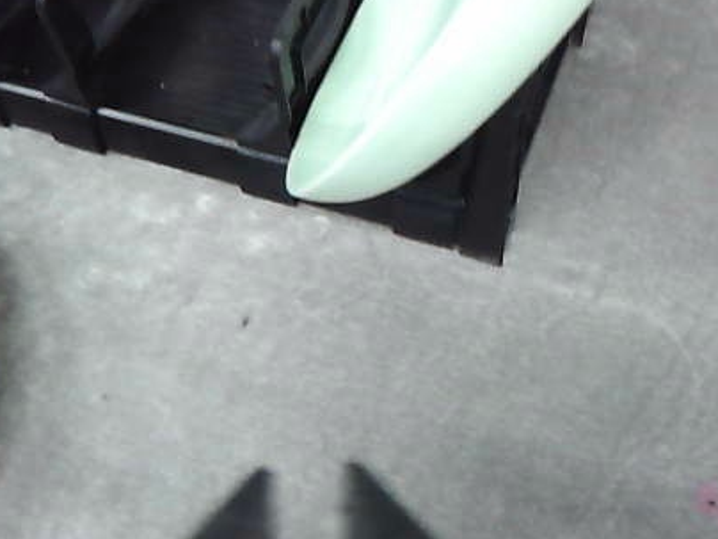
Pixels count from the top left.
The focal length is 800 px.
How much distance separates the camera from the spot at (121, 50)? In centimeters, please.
33.1 centimeters
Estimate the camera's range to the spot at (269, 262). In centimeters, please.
29.6 centimeters
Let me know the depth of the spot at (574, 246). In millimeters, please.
288 millimeters
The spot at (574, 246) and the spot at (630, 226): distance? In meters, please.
0.020 meters
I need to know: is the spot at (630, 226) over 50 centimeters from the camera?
no
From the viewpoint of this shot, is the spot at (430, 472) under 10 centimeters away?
no
